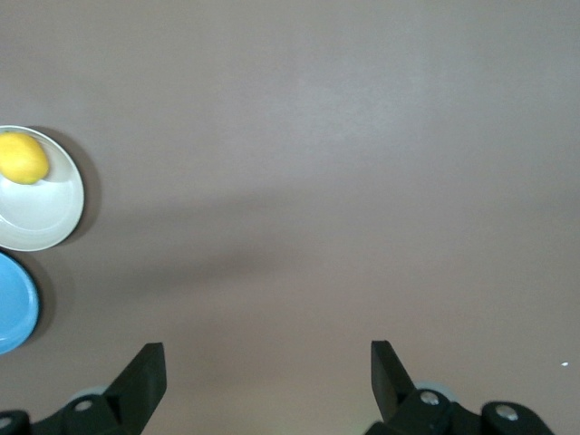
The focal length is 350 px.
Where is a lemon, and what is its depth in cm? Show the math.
Position in the image: (21, 156)
Opposite edges: (24, 133), (24, 184)
Size in pixels = 184 - 133 = 51 px
Physical size ≈ 7.4 cm
Distance from the camera = focal length * physical size / size in pixels = 350 * 7.4 / 51 = 50.8 cm
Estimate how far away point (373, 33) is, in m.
0.53
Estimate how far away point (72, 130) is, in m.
0.55
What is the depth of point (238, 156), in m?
0.56
